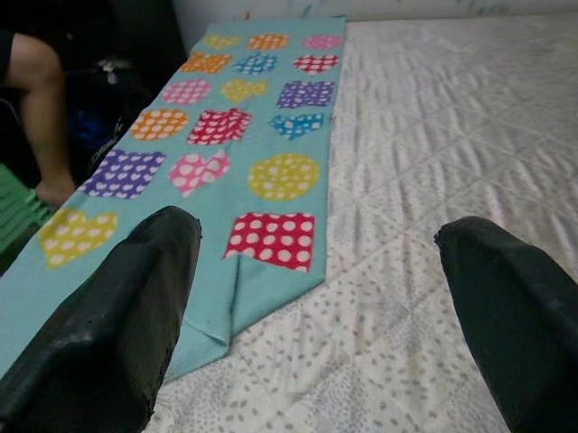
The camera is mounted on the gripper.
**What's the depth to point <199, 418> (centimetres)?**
I'd say 40.0 centimetres.

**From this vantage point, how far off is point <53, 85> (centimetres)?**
The camera is 98.4 centimetres from point <53, 85>.

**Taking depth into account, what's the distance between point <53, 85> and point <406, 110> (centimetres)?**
Somewhere around 91.1 centimetres.

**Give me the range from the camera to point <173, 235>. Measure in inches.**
I'd say 3.2 inches.

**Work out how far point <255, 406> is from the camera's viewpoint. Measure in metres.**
Roughly 0.403 metres.

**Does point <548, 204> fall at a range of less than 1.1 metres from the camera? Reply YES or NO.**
YES

